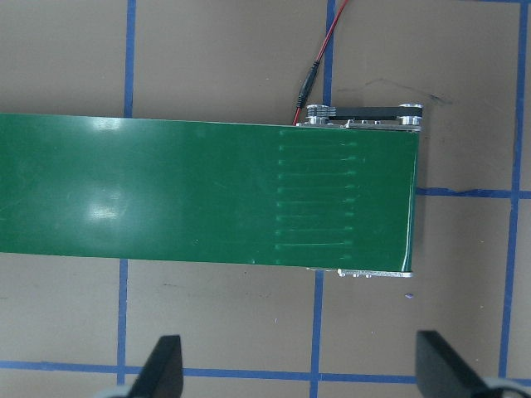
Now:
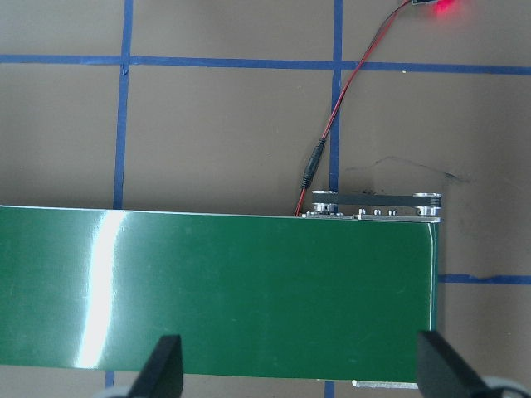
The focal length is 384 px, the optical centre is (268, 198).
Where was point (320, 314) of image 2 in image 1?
[311, 212]
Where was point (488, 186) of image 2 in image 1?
[468, 108]
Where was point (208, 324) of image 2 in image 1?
[212, 219]
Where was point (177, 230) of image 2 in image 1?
[183, 135]
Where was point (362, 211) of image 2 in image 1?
[350, 120]
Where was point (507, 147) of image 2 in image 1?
[487, 71]
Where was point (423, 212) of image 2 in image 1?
[405, 122]
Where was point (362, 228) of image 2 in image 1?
[350, 135]
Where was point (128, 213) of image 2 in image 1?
[138, 120]
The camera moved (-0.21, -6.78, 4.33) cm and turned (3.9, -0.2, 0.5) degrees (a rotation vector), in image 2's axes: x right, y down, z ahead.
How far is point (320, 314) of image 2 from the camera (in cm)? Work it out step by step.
Match in image 1: (311, 212)
Lens distortion: small
Corrected for the turn = (311, 212) rotated by (-3.9, 0.2, -0.5) degrees = (313, 238)
Parallax in y = 238 − 314 = -76 px
Pixels from centre = 238 − 198 = 40 px
Depth = (focal length × move down − pixels from centre × move ahead) / parallax = (384 × (-6.78) − 40 × 4.33) / (-76) = (-2603.52 − 173.2) / (-76) = -2776.72 / (-76) = 36.5 cm
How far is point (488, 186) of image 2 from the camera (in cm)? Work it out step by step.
Match in image 1: (468, 108)
Lens distortion: small
Corrected for the turn = (468, 108) rotated by (-3.9, 0.2, -0.5) degrees = (466, 133)
Parallax in y = 133 − 186 = -53 px
Pixels from centre = 133 − 198 = -65 px
Depth = (focal length × move down − pixels from centre × move ahead) / parallax = (384 × (-6.78) − (-65) × 4.33) / (-53) = (-2603.52 − (-281.45)) / (-53) = -2322.07 / (-53) = 43.8 cm
